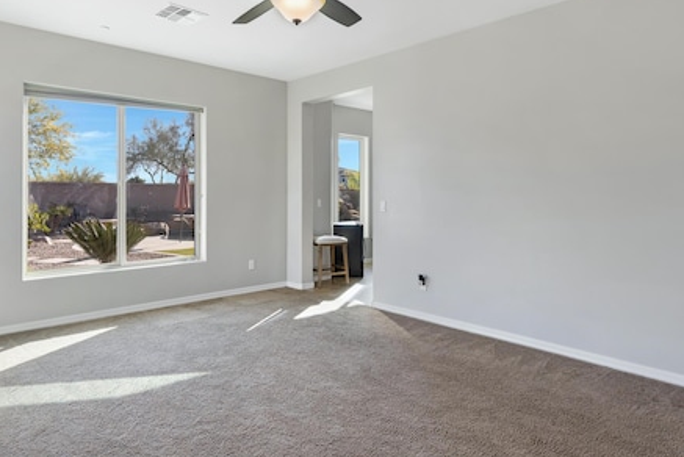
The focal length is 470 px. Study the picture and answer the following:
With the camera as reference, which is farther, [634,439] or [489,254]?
[489,254]

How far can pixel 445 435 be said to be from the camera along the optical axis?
2595 millimetres

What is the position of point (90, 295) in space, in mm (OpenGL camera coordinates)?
(-2580, -675, -4697)

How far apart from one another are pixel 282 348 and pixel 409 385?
1.17 meters

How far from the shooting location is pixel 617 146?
3.63 m

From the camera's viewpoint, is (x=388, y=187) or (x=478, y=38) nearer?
(x=478, y=38)

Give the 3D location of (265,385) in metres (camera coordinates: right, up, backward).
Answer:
(-0.52, -1.05, -3.18)

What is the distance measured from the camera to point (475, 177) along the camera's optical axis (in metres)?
4.47

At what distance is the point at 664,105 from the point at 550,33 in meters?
1.04

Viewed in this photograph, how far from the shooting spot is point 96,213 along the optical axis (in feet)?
15.8

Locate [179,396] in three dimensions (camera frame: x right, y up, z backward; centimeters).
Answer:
(-104, -106, -297)

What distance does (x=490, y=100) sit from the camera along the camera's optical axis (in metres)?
4.33

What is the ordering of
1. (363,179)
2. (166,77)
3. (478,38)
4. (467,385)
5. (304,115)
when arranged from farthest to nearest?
(363,179), (304,115), (166,77), (478,38), (467,385)

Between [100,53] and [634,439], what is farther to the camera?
[100,53]

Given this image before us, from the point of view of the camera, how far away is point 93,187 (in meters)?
4.76

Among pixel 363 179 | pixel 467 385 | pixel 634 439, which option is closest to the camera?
pixel 634 439

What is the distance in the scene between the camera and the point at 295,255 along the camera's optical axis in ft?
21.0

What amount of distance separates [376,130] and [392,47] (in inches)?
34.3

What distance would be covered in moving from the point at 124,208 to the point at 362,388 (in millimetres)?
3366

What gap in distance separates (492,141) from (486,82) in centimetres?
54

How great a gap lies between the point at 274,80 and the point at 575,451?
17.3ft

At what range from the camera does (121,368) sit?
340cm

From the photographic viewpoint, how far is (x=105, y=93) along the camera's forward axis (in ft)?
15.4
